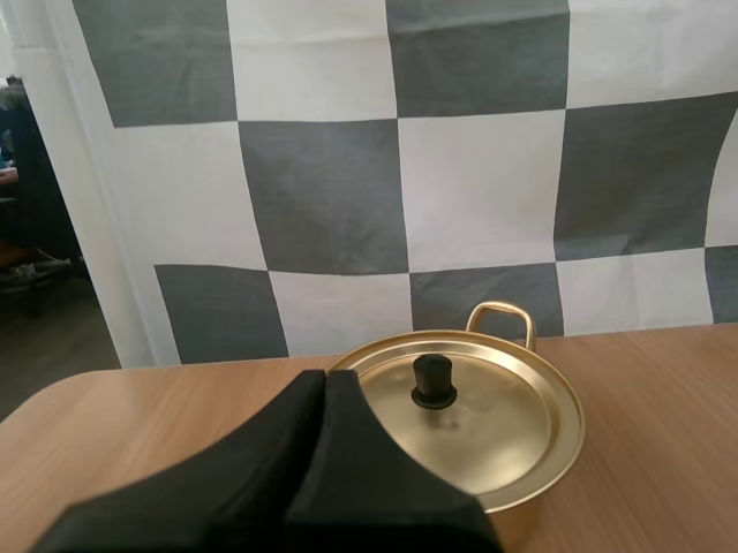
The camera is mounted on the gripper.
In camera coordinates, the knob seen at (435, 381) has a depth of 0.265 metres.
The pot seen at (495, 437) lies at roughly 0.247 metres from the camera.
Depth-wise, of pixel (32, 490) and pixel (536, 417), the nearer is pixel (536, 417).
